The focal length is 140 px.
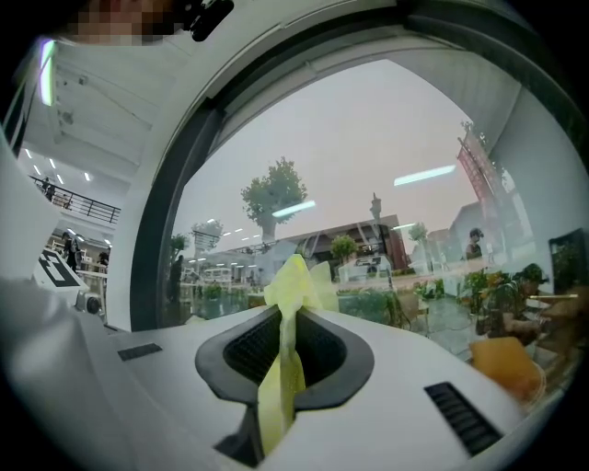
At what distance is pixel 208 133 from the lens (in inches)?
30.89

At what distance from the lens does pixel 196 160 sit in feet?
2.314

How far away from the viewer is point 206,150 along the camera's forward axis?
770 millimetres

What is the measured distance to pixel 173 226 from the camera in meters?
0.562

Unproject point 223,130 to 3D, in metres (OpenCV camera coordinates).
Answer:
(-0.521, -0.804, 0.835)

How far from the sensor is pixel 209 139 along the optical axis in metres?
0.790

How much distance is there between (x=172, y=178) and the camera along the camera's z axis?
22.79 inches

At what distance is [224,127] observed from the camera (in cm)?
85.2

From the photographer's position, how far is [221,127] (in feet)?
2.895

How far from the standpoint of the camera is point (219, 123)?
0.865m
